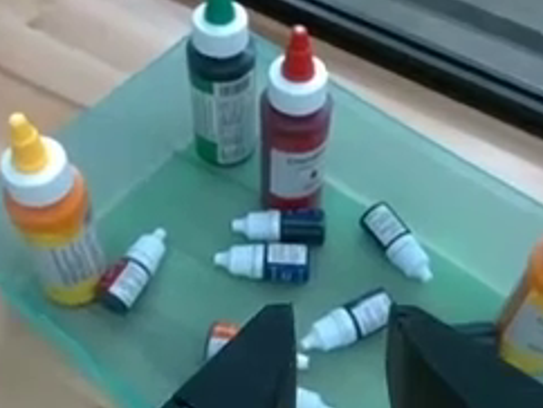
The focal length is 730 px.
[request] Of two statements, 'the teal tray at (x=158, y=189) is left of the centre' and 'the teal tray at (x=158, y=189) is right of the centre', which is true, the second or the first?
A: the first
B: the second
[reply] A
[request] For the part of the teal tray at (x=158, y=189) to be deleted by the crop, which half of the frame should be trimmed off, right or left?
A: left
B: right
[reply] A
